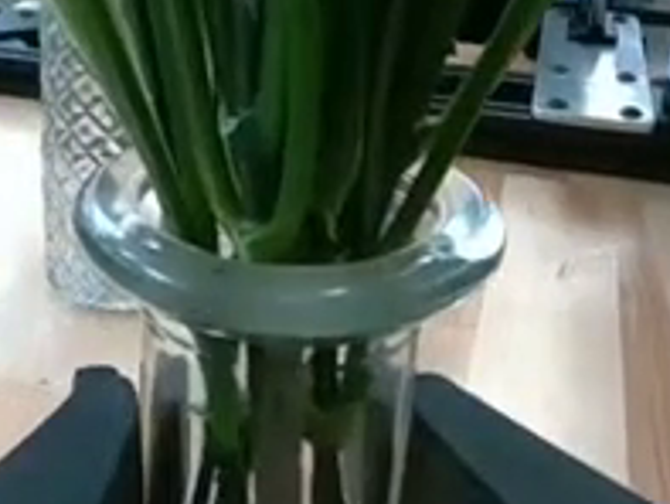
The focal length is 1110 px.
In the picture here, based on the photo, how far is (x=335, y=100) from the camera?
2.92 inches

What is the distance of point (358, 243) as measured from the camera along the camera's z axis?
81 millimetres

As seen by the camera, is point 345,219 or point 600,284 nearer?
point 345,219

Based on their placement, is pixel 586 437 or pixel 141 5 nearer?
pixel 141 5

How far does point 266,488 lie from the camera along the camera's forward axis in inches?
3.48

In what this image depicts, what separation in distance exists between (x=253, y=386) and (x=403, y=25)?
2.9 cm

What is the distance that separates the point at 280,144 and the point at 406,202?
1.2cm

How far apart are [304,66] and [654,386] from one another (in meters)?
0.29

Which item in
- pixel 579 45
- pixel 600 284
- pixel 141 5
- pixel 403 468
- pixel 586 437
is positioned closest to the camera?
pixel 141 5

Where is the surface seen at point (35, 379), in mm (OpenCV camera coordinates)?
(-87, 37, 314)

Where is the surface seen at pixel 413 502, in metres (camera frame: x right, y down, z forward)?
(0.006, 0.021, 0.093)

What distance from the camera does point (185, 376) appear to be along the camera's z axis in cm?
8.6

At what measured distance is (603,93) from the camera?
522mm

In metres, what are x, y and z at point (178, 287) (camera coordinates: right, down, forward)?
(-0.011, 0.003, 0.078)

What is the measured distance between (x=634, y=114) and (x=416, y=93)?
0.45m

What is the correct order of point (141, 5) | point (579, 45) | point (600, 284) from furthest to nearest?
point (579, 45) → point (600, 284) → point (141, 5)

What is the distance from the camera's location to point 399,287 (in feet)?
0.27

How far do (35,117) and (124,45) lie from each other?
449 mm

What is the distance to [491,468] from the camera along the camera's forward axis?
8.5 centimetres

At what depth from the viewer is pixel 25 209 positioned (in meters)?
0.41

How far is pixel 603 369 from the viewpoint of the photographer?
351 millimetres
